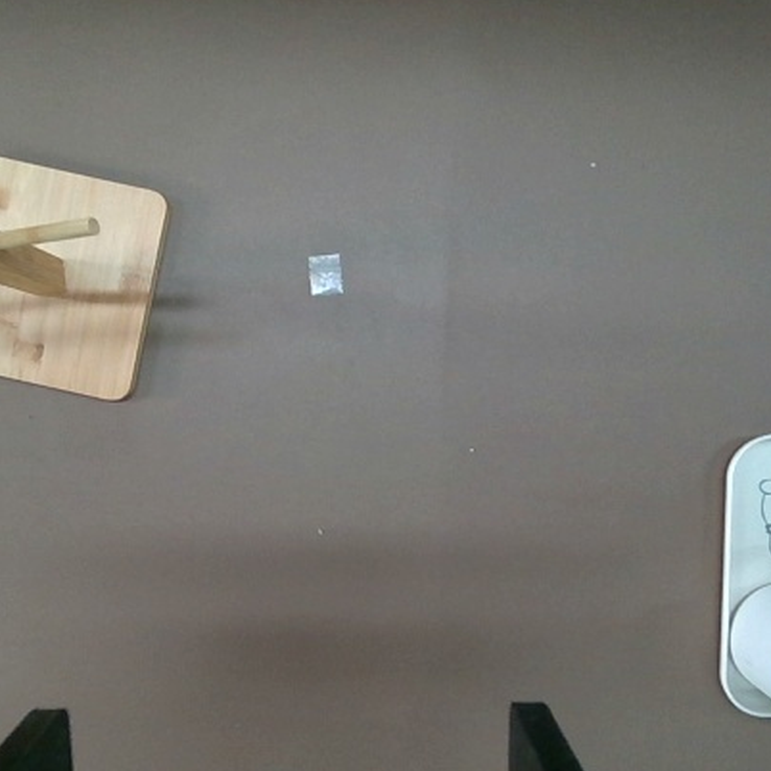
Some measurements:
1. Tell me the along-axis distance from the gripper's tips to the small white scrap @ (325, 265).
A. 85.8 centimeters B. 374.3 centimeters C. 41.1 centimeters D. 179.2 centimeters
C
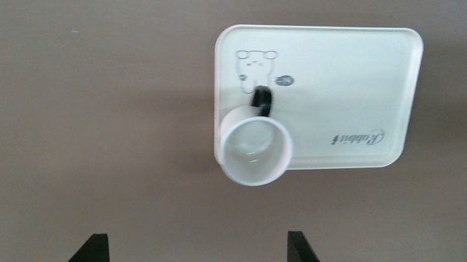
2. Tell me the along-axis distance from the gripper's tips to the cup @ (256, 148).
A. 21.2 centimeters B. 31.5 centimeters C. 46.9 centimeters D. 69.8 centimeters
B
